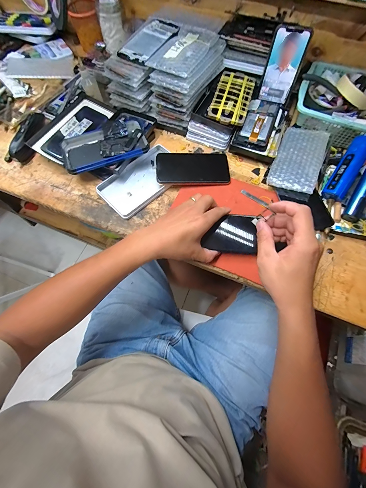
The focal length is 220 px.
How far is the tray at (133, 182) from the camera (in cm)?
48.4
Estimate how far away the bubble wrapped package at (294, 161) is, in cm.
47.2
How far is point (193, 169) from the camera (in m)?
0.478
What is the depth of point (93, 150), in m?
0.476
